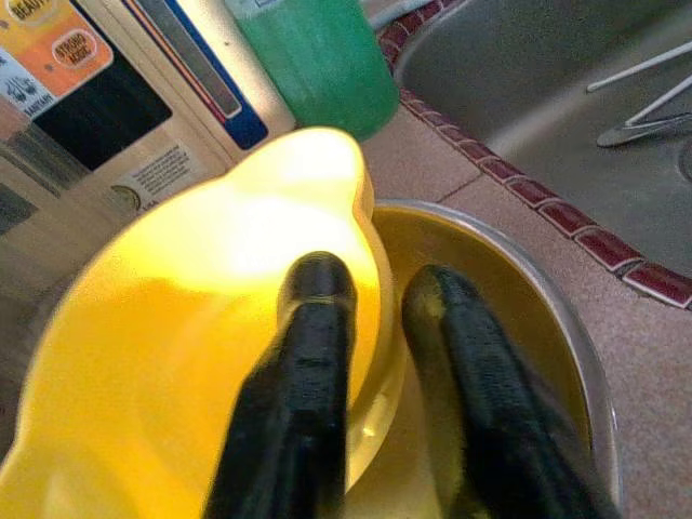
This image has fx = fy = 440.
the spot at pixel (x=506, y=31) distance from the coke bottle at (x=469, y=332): Coke bottle not found.
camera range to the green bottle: 0.21 metres.
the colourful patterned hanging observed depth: Not in frame.
